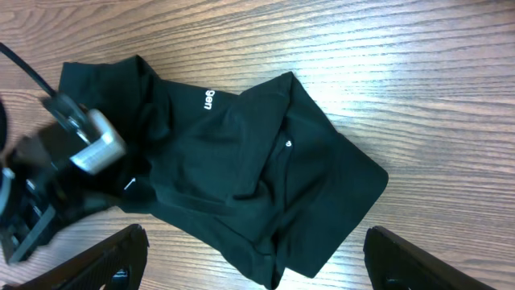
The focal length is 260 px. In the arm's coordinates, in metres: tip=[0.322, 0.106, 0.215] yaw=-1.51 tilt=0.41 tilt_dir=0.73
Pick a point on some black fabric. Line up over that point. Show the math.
Black fabric: pixel (253, 176)
Spot straight below the gripper: (303, 156)
Offset right in the image: about -0.052 m
Offset up in the image: about -0.023 m
Image right, in the arm's axes = (cos(yaw), sin(yaw)) = (cos(-1.51), sin(-1.51)) = (0.061, -0.998)
Image up, in the arm's axes = (-sin(yaw), cos(yaw)) = (0.998, 0.061)
Move = offset right * image right + offset up * image up = -0.052 * (0.061, -0.998) + (-0.023) * (0.998, 0.061) = (-0.026, 0.050) m
Goal = tip + move = (0.322, 0.106) + (-0.026, 0.050) = (0.296, 0.156) m
Length of the move = sqrt((-0.026)^2 + 0.050^2) = 0.056 m
Lined up before moving (within 0.02 m)? 0.056 >= 0.02, so no
